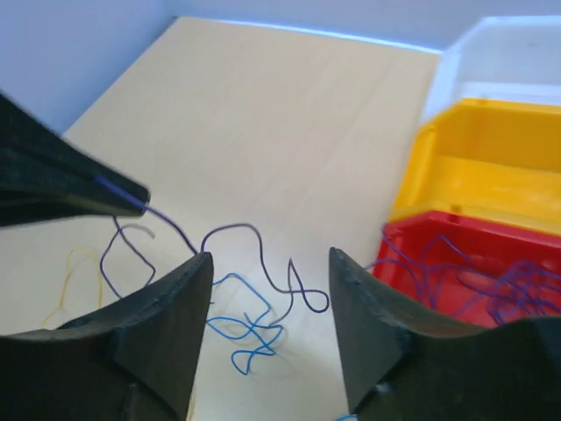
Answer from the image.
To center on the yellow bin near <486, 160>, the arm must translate right.
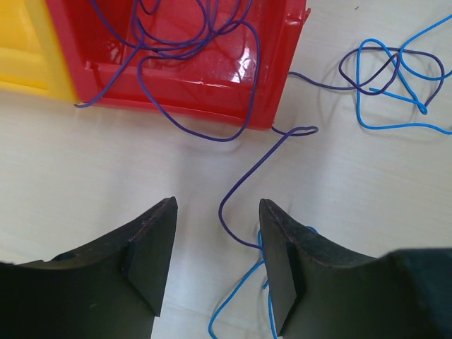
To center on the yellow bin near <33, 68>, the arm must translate left.
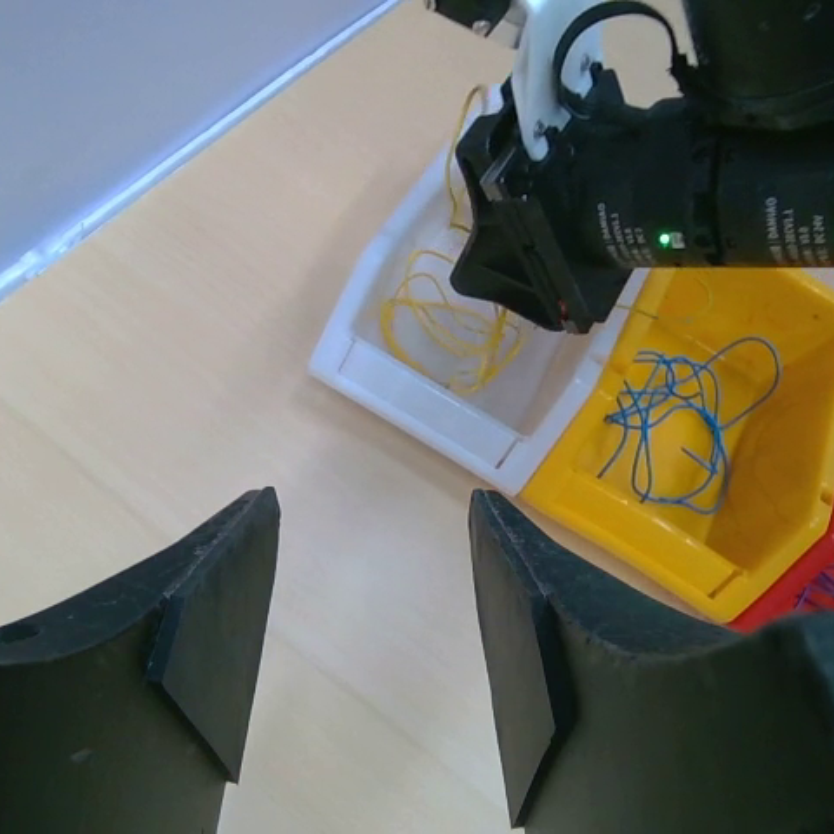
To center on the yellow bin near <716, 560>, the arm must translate right.
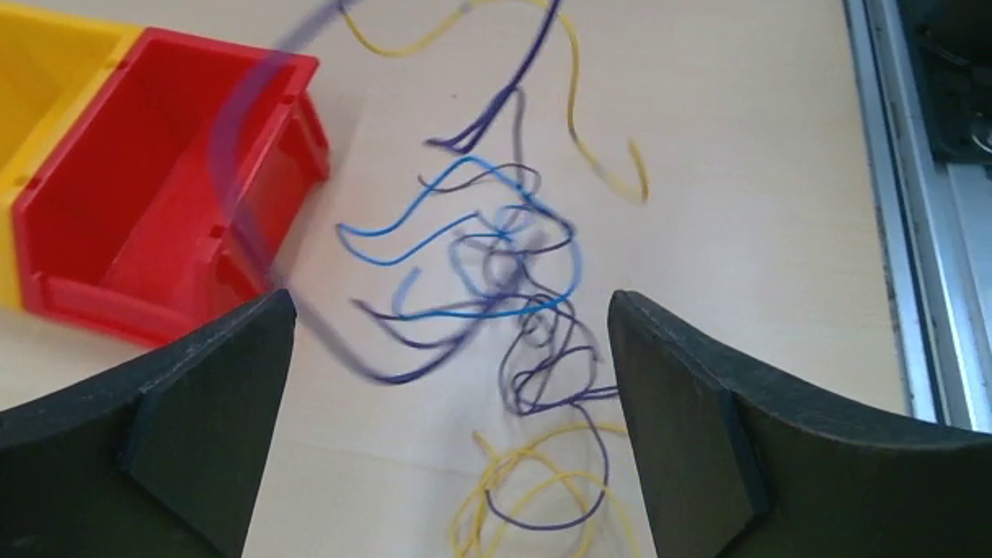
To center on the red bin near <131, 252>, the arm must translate left.
